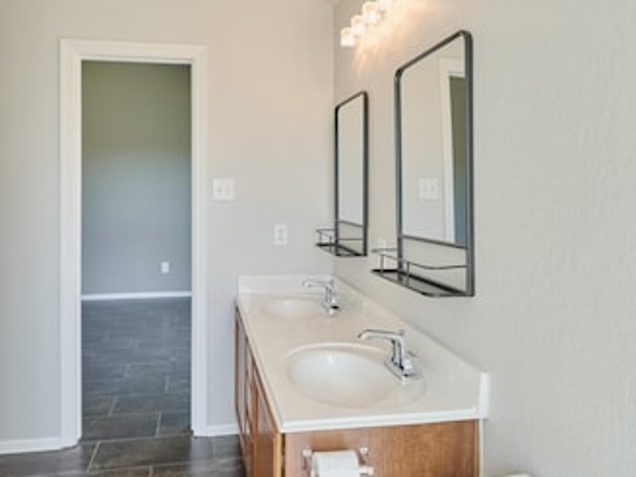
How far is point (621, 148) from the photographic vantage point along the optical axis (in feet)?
2.89

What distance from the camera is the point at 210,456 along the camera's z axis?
8.25 ft

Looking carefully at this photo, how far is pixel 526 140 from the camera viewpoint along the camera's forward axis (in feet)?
3.73

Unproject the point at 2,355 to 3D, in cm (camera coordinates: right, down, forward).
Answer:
(-162, 59, 240)

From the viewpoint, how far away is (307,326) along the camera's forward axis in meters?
2.07

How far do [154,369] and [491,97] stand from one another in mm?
3186

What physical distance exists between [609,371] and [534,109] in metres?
0.56

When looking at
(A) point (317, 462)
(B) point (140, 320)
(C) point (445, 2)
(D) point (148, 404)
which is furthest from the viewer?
(B) point (140, 320)

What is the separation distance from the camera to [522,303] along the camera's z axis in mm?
1189

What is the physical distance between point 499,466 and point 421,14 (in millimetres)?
1380

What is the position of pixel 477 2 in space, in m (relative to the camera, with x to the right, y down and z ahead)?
(0.44, -0.66, 1.28)

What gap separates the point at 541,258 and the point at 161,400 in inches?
106

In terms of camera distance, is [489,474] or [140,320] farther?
[140,320]

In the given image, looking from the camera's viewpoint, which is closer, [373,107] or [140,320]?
[373,107]

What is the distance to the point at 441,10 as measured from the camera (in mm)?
1475

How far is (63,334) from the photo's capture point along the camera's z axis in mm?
2459

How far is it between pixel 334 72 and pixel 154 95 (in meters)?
3.63

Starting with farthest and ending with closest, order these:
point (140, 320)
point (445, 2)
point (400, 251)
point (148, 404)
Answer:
point (140, 320), point (148, 404), point (400, 251), point (445, 2)

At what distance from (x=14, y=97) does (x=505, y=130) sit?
2.33 m

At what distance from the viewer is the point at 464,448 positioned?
4.52 feet

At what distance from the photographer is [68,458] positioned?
243cm

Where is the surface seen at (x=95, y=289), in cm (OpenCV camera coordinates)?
(-268, 58, 560)
